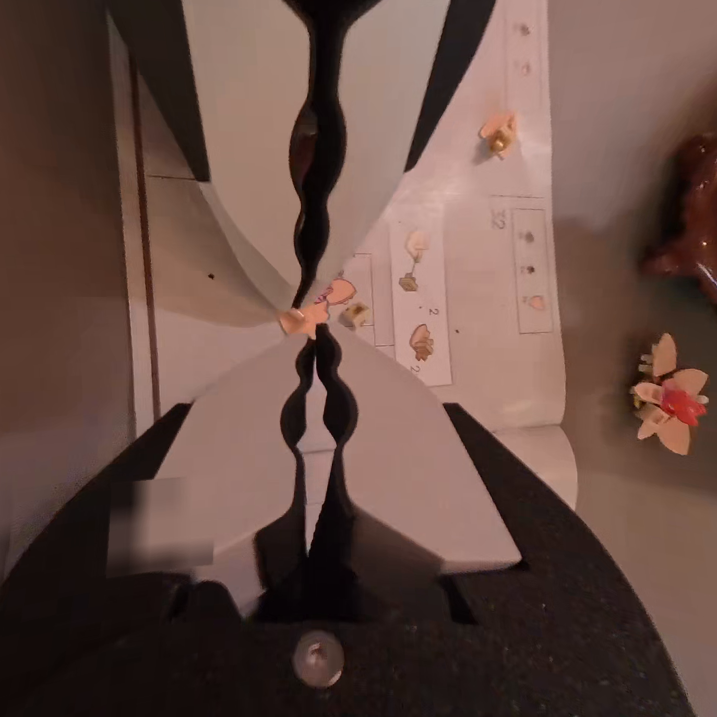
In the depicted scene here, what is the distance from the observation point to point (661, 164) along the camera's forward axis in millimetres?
222

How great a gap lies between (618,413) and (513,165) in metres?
0.125

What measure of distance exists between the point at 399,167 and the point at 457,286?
6.8cm

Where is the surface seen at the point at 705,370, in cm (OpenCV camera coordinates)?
(17.5, 0.7, 23.1)

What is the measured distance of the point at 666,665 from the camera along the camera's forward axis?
0.182 ft

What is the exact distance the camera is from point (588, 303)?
20.6 cm

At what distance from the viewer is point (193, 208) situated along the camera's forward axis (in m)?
0.144

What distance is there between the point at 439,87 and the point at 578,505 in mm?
184

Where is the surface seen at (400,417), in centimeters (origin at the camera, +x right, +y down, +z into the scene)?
(0.9, 1.3, 9.2)

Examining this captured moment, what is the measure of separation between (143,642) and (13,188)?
0.475ft

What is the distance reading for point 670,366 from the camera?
208mm

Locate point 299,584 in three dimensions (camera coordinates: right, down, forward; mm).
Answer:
(-23, 85, 155)

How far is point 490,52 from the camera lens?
188 mm

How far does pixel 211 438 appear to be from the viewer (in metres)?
0.082

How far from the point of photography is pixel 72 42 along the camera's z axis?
0.132 metres

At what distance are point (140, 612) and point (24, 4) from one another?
0.181m

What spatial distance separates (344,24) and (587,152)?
15.5cm

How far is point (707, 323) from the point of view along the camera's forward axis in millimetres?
232
